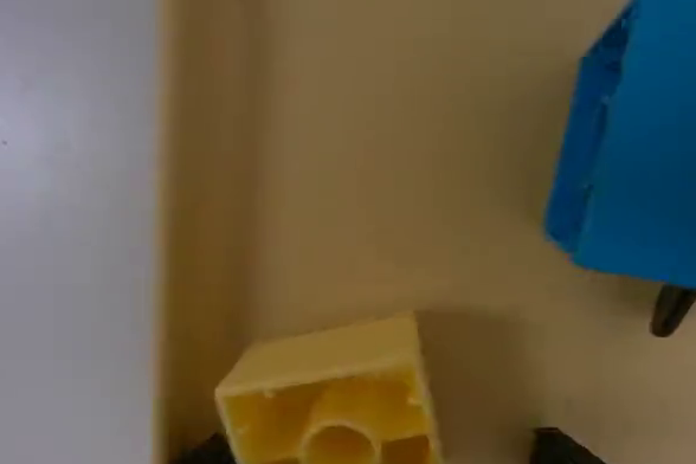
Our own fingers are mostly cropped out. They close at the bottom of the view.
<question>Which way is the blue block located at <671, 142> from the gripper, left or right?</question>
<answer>Right.</answer>
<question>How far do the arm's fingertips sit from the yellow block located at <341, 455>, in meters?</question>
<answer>0.020 m.</answer>
